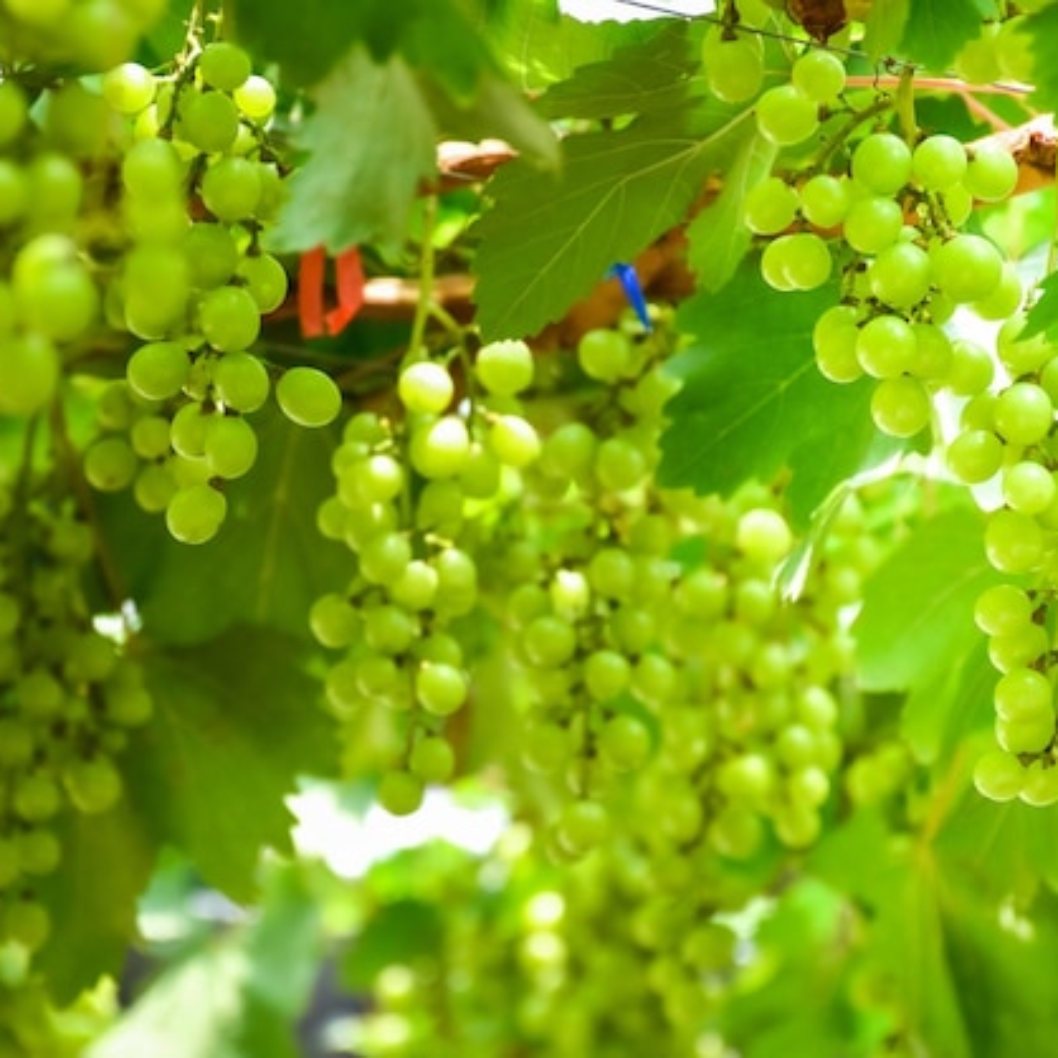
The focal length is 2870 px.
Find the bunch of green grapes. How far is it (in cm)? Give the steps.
Pixel: (21, 704)
Edge pixels: (16, 942), (26, 482)
Size in pixels = sqrt((26 - 16)^2 + (942 - 482)^2) = 460 px
Physical size ≈ 21.6 cm
Distance from the camera = focal length * physical size / size in pixels = 2870 * 21.6 / 460 = 134.8 cm
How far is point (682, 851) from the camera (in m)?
1.485
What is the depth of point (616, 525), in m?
1.342
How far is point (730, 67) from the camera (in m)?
1.038
